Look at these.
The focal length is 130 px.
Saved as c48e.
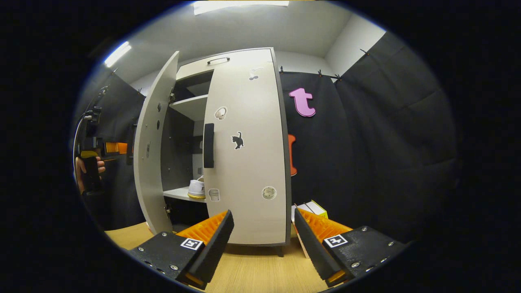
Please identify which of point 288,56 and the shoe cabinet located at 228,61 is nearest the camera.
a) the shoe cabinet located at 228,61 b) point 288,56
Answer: a)
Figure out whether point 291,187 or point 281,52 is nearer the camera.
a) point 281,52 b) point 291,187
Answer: b)
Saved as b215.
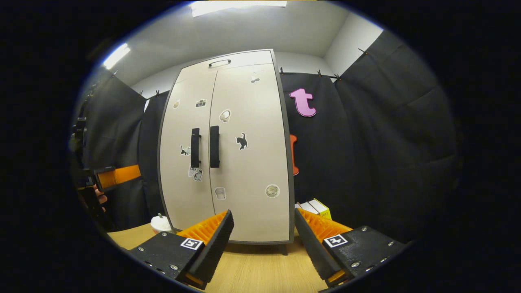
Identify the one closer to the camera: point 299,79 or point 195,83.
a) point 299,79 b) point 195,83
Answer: b)
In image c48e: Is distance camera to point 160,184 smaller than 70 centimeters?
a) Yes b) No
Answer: a)
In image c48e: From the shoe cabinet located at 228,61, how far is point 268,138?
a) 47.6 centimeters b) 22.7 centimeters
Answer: a)
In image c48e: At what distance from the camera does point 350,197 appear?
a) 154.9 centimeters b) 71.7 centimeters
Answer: b)
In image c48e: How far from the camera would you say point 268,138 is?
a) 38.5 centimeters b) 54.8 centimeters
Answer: a)
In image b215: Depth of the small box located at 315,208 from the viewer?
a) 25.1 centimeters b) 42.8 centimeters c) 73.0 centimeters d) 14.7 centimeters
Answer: b)
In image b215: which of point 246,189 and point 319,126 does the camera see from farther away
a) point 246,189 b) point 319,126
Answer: b)
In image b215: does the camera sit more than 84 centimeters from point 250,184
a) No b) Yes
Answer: a)
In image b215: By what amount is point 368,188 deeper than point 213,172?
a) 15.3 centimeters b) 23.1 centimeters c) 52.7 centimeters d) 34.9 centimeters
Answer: b)
